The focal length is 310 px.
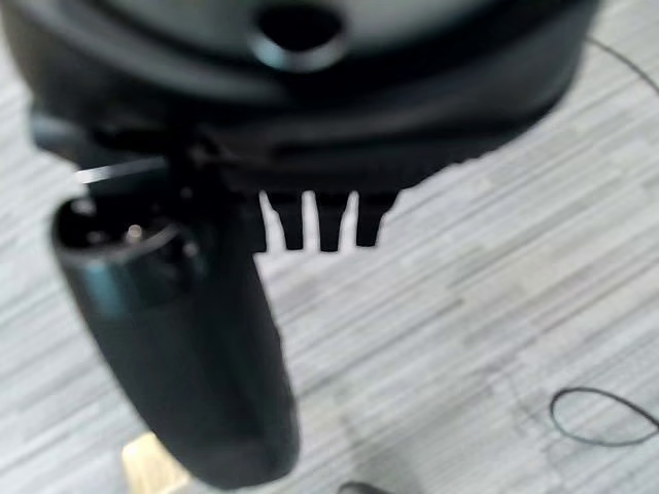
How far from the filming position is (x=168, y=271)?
6.1cm

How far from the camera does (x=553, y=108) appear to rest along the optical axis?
6.1 centimetres

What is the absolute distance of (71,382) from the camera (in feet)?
2.387

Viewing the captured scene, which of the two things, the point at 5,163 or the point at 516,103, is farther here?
the point at 5,163

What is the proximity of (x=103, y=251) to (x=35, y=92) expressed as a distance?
0.027m

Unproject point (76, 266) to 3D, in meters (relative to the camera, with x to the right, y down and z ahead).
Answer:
(-0.048, 0.002, 0.059)

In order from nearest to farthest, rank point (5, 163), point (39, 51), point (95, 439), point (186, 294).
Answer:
point (39, 51)
point (186, 294)
point (95, 439)
point (5, 163)

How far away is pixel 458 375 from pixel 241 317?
2.109 ft

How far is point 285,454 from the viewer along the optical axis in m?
0.098

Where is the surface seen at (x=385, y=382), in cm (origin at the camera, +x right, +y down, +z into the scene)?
(11.4, 25.0, 62.0)

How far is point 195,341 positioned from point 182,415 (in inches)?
0.93

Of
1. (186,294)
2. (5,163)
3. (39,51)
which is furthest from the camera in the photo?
(5,163)

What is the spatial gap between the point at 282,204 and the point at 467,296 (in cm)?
65.0

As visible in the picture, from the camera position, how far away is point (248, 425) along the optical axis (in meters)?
0.085

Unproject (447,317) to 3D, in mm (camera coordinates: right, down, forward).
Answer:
(249, 126, 651)

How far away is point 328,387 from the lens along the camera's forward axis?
631 mm

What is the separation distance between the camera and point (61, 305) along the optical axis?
2.674 feet

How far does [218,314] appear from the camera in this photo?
0.230 ft

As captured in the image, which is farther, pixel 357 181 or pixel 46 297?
pixel 46 297

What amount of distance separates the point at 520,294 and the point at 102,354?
2.437ft

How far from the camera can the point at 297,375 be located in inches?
25.55

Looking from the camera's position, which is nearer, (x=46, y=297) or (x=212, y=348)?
(x=212, y=348)

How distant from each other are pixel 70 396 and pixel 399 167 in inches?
37.71
